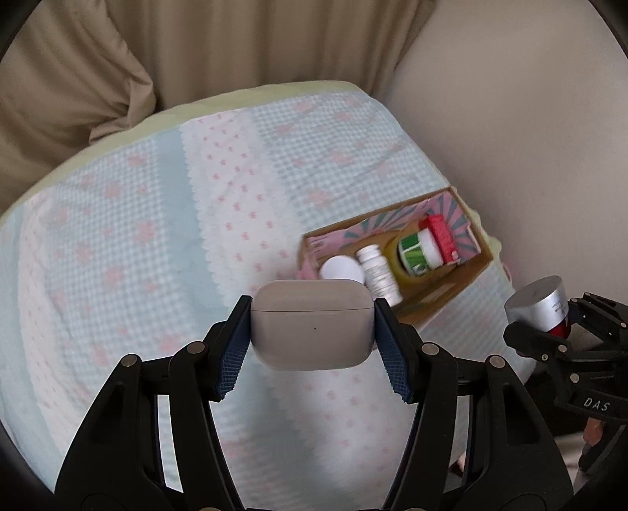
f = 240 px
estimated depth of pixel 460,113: 22.8 in
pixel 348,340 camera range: 3.8 in
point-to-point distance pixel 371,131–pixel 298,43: 15.9 in
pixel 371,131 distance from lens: 22.8 in
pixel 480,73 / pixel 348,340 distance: 31.1 in
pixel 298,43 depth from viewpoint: 23.1 in
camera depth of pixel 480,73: 17.5 in
